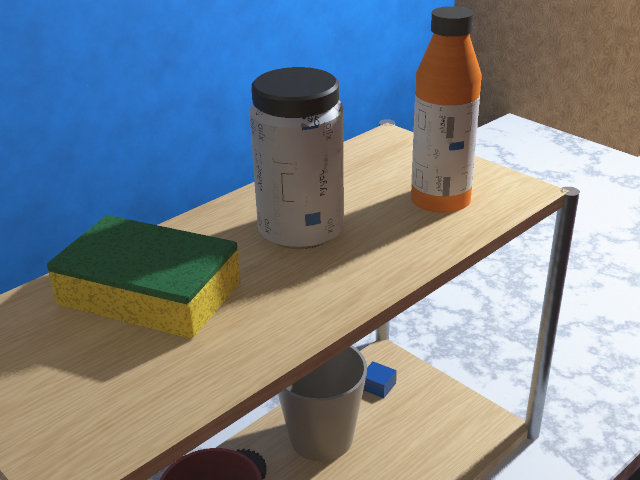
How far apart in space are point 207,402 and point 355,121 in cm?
102.5

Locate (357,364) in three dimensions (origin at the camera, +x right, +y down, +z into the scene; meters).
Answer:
(0.036, 0.119, 0.778)

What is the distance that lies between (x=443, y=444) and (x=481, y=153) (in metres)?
0.679

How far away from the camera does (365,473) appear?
0.767 metres

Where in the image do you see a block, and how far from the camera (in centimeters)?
[379, 379], 85.0 centimeters

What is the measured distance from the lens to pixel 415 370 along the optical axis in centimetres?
88.8

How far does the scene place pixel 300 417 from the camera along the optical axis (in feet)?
2.440

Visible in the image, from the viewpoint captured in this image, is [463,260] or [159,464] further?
[463,260]

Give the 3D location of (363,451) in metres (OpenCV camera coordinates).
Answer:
(0.042, 0.205, 0.790)

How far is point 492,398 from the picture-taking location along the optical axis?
2.839 ft

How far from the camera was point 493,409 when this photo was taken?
32.86 inches

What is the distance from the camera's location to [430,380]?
87.4cm

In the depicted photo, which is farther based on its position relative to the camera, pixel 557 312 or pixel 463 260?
pixel 557 312

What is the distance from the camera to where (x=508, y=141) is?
1399 mm

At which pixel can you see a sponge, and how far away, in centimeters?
[146, 275], 52.1 centimeters

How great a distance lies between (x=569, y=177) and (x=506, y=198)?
666mm

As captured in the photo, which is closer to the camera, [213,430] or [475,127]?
[213,430]

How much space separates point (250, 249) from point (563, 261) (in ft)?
0.910

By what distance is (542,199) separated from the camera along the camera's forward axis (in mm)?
662
